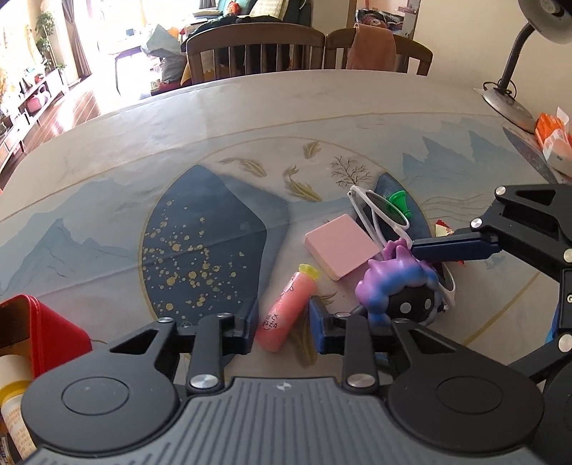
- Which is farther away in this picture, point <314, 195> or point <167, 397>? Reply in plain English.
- Point <314, 195> is farther.
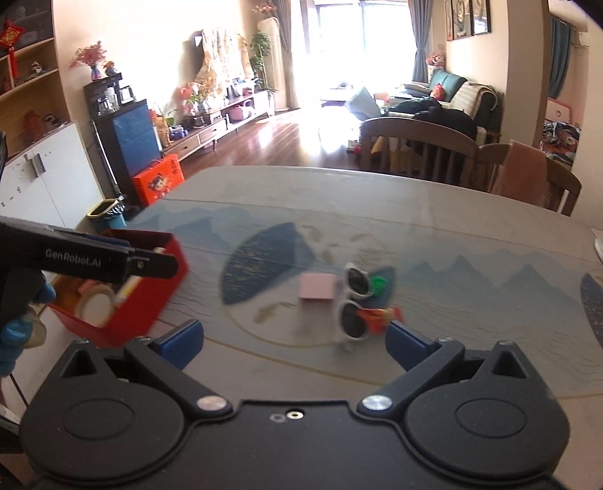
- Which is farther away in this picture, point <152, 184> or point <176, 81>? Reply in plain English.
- Point <176, 81> is farther.
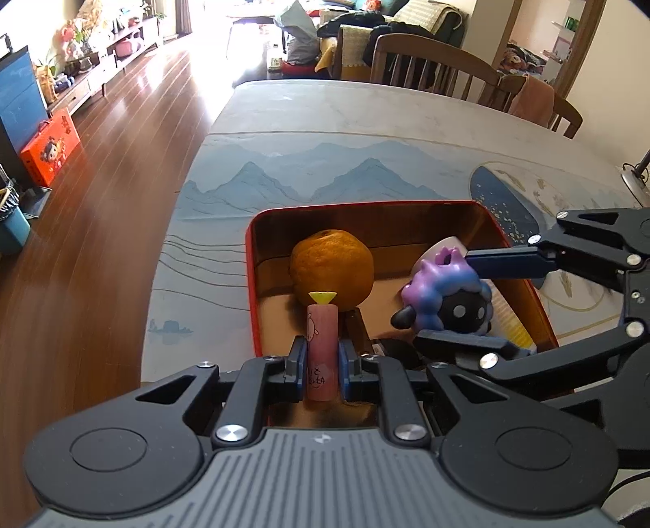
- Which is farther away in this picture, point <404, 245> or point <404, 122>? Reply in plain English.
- Point <404, 122> is farther.
